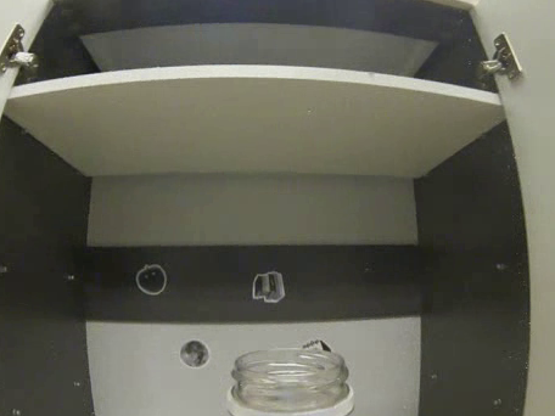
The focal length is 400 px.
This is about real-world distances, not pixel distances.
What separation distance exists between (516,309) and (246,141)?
336 mm

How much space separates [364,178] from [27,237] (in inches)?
17.38

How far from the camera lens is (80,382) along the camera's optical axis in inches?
16.62

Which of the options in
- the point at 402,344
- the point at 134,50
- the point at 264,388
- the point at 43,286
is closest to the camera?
the point at 264,388

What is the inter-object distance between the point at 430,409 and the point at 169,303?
1.297 feet

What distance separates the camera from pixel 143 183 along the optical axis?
0.53 metres

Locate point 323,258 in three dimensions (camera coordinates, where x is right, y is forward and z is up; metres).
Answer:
(0.061, 0.524, -0.076)

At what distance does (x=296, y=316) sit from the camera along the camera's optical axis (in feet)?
1.65

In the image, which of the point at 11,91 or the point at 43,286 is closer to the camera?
the point at 11,91

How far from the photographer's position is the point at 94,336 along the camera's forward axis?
0.47 meters

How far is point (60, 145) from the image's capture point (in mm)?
385

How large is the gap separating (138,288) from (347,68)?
0.44m

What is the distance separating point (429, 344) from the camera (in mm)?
479

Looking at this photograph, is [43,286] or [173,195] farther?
[173,195]

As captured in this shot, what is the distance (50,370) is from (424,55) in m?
0.63

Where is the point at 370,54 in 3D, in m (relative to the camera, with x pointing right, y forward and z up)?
(0.116, 0.476, 0.236)

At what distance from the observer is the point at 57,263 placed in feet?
1.33

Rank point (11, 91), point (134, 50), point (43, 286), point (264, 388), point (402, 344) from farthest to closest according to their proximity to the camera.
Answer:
point (402, 344)
point (134, 50)
point (43, 286)
point (11, 91)
point (264, 388)

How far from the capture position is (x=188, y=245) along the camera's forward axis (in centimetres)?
51.1

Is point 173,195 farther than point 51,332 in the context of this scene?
Yes

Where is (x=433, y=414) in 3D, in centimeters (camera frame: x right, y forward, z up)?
(21.1, 43.3, -31.0)

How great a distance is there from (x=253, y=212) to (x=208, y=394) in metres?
0.29

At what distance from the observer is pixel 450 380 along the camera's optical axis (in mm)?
405
